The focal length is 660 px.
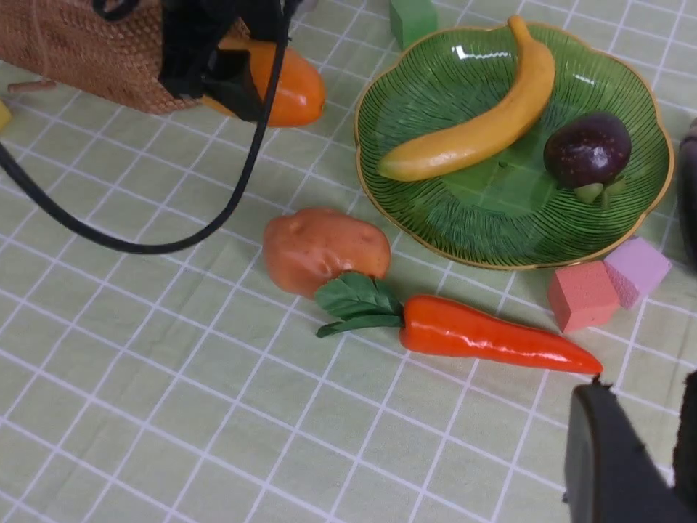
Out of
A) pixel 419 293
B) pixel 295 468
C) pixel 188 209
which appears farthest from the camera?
pixel 188 209

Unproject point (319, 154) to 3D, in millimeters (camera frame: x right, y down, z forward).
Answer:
(-25, -93, 578)

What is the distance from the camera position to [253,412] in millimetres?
467

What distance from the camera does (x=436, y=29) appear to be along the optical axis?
615mm

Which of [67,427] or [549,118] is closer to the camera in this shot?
[67,427]

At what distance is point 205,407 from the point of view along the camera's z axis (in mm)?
472

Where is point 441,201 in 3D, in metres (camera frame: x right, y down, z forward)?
(0.077, -0.050, 0.540)

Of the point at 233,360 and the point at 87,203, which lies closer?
the point at 233,360

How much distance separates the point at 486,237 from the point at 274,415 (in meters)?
0.213

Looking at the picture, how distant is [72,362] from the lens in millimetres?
498

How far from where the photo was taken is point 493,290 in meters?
0.499

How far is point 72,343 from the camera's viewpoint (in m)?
0.506

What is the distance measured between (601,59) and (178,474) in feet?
1.535

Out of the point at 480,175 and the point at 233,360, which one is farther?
the point at 480,175

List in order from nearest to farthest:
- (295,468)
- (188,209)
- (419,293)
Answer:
(295,468) < (419,293) < (188,209)

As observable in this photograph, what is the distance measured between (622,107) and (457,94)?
0.462ft

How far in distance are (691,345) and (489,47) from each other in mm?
301

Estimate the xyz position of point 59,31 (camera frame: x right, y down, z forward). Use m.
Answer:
(-0.232, -0.186, 0.554)

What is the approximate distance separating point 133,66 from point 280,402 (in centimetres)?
29.7

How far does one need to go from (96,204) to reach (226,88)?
0.203 metres

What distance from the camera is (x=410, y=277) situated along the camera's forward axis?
51.0 centimetres

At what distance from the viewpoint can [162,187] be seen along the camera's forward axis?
57.3 centimetres

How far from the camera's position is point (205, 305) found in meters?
0.513
